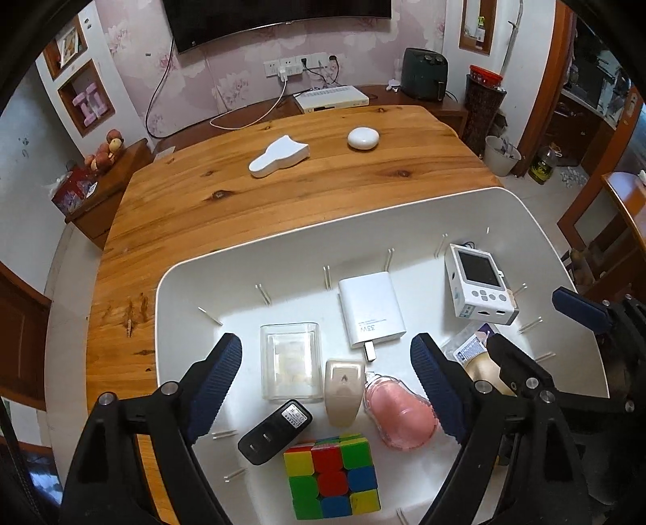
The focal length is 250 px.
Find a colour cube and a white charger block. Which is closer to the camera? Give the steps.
Colour cube: pixel (333, 478), depth ≈ 11.0 cm
White charger block: pixel (373, 318), depth ≈ 18.6 cm
Depths: 11.0 < 18.6
Closer: colour cube
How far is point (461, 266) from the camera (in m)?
0.192
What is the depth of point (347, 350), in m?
0.201
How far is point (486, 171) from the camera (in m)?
0.310
